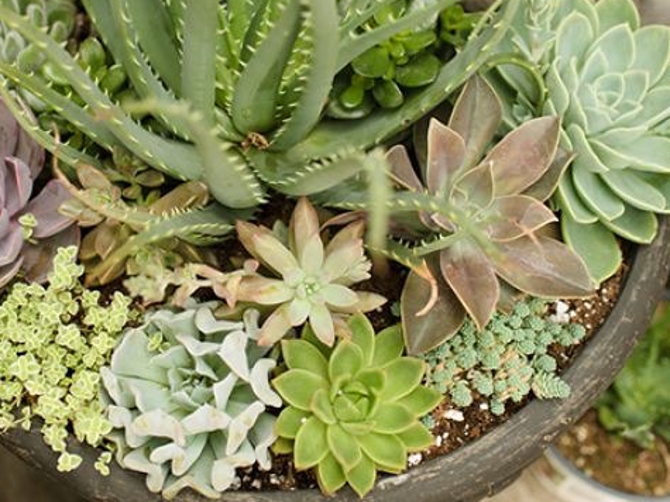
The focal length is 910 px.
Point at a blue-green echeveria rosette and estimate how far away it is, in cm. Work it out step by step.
Position in the image: (614, 123)
Edge pixels: (600, 2), (614, 270)
Apparent size = √((614 - 600)² + (270 - 2)²) = 268 px
Physical size ≈ 14.5 cm
Depth = focal length × physical size / apparent size = 910 × 14.5 / 268 = 49.2 cm
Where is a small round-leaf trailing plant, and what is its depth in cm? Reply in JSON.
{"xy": [10, 365], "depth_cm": 44.7}
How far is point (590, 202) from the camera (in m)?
0.479
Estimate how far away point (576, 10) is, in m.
0.516
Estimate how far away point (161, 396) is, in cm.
44.9
